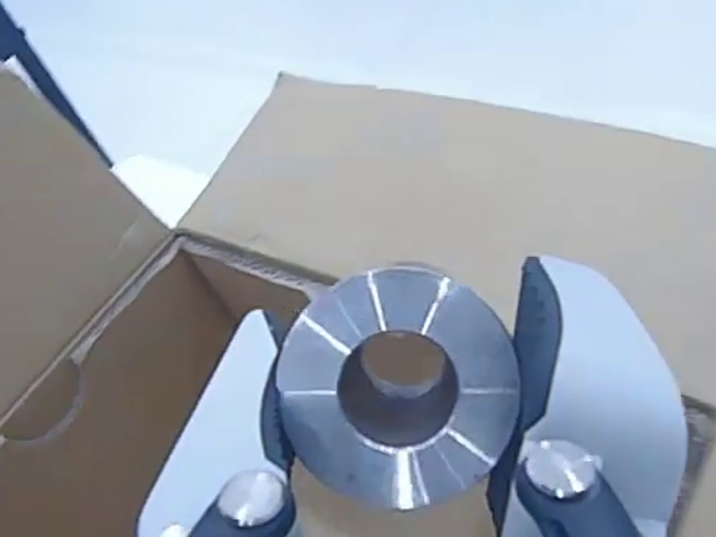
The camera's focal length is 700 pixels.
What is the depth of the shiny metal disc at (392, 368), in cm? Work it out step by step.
True span: about 3.8 cm
Edge pixels: (361, 275), (437, 502)
Span in pixels = sqrt((437 - 361)^2 + (502 - 275)^2) = 239 px
Depth = focal length * true span / span in pixels = 700 * 3.8 / 239 = 11.1 cm
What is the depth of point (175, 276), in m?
0.409
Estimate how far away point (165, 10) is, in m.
2.337
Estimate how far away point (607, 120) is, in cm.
153.4
